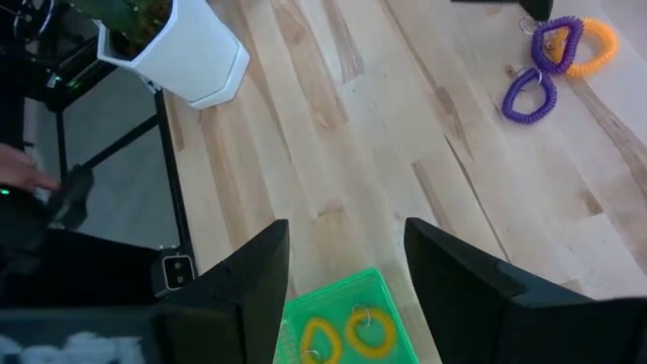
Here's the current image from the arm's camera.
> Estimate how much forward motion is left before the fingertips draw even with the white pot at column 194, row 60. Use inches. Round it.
Measured along the approach axis, the fingertips are short of the white pot at column 194, row 60 by 13 in.
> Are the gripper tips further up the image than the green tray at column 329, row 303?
Yep.
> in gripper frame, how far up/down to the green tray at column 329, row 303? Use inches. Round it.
The up/down offset of the green tray at column 329, row 303 from the tool axis, in the gripper's own frame, is 8 in down.
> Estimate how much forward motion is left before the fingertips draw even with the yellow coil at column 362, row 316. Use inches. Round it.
Measured along the approach axis, the fingertips are short of the yellow coil at column 362, row 316 by 7 in.
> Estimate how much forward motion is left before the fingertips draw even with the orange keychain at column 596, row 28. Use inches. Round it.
Measured along the approach axis, the fingertips are short of the orange keychain at column 596, row 28 by 9 in.
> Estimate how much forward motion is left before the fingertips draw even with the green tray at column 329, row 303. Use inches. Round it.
Measured along the approach axis, the fingertips are short of the green tray at column 329, row 303 by 8 in.
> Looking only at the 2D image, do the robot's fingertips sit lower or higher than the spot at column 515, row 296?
In the 2D image, the robot's fingertips appear higher than the spot at column 515, row 296.
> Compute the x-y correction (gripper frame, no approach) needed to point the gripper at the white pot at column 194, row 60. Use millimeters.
The alignment correction needed for the white pot at column 194, row 60 in the gripper frame is 168 mm left and 53 mm up.
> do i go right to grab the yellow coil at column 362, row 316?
Yep
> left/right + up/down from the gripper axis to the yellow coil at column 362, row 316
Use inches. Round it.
The in-plane displacement from the gripper axis to the yellow coil at column 362, row 316 amounts to 1 in right and 8 in down.
